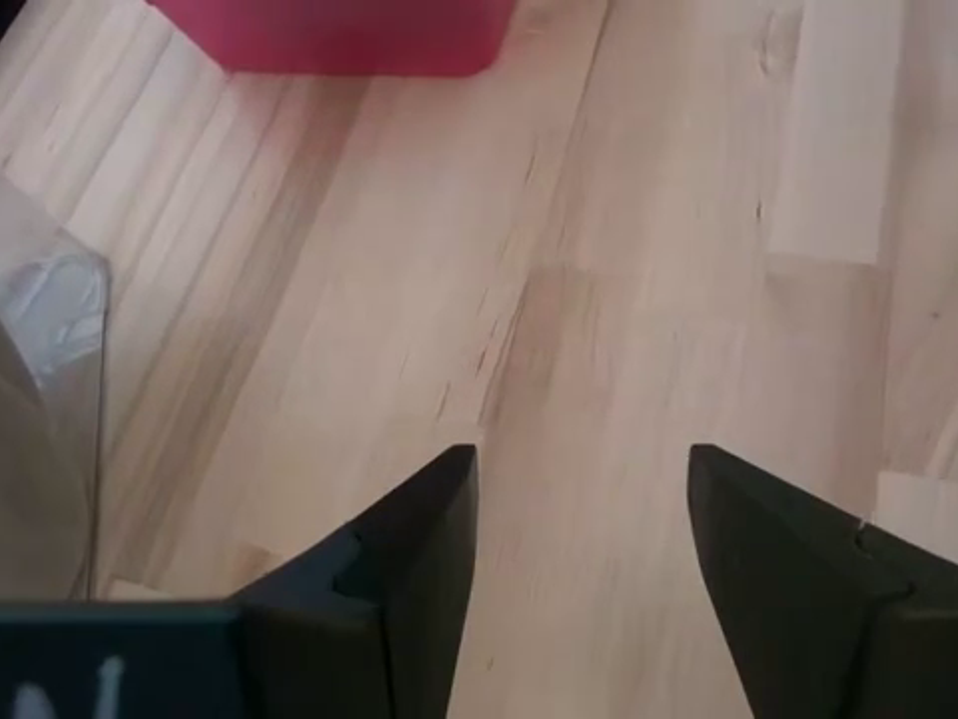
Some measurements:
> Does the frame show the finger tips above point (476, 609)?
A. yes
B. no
A
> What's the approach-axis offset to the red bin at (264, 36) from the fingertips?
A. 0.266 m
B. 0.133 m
A
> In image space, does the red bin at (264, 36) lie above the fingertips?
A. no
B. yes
B
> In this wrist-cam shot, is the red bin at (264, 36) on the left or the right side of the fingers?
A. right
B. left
B
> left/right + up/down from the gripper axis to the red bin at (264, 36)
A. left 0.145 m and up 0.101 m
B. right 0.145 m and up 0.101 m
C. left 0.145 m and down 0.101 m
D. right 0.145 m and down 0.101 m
A
